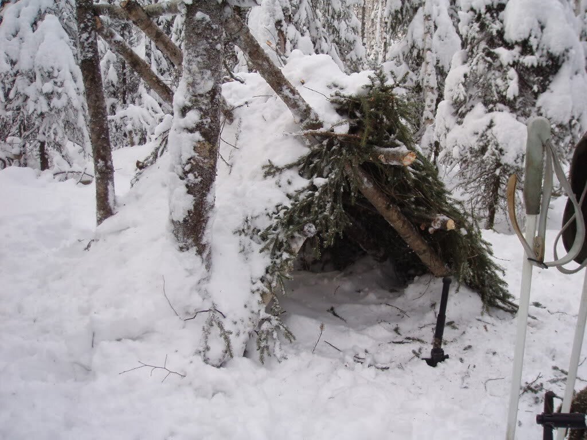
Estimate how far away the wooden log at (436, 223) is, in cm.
351.4
